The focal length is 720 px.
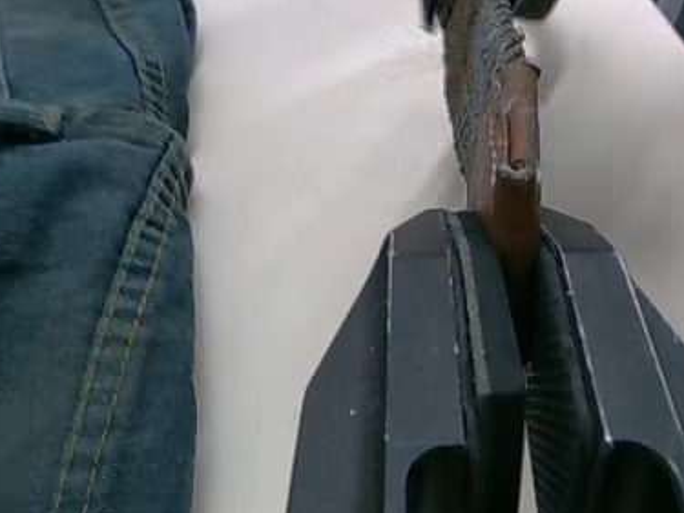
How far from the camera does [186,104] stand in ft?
0.929

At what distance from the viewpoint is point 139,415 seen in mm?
178

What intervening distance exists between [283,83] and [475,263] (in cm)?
25.7

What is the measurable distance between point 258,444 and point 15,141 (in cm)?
11.6

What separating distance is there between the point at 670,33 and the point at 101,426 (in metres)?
0.339

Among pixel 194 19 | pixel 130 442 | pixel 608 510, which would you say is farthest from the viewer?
pixel 194 19

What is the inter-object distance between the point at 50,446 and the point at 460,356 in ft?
0.446

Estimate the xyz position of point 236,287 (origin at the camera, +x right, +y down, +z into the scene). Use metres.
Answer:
(-0.032, 0.010, 0.231)

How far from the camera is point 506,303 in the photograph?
0.069 m

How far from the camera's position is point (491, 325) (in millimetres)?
67

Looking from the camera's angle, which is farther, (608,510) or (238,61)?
(238,61)

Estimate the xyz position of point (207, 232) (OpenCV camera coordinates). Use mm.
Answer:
(-45, -8, 250)

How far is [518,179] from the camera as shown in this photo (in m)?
0.073

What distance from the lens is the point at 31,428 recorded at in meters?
0.176

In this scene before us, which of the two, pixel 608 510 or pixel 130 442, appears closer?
pixel 608 510

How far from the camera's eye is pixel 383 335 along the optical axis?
0.068 meters

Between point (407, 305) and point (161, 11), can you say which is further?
point (161, 11)

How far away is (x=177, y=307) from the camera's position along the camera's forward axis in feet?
0.669

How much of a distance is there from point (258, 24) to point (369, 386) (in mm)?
315

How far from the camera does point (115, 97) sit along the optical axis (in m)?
0.259

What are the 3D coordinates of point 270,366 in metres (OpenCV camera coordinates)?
(-0.020, 0.031, 0.210)

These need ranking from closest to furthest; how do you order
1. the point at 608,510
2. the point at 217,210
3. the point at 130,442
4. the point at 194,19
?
the point at 608,510 → the point at 130,442 → the point at 217,210 → the point at 194,19
